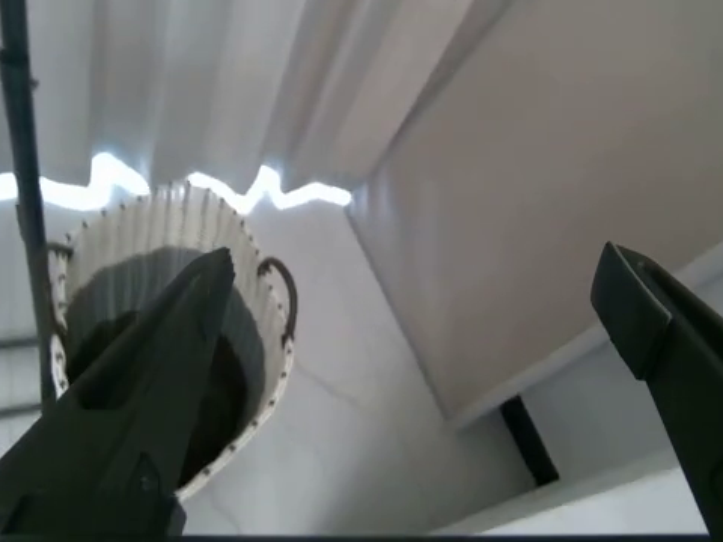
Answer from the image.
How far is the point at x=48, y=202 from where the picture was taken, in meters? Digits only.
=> 1.19
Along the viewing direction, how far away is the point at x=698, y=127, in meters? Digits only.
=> 0.84
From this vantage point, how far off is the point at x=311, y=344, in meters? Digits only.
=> 1.31
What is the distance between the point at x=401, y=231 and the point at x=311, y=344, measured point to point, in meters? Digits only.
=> 0.43
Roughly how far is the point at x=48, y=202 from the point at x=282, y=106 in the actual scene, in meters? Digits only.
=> 0.61
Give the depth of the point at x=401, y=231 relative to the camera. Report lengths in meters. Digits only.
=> 1.45
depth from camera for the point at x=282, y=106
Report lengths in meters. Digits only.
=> 1.25
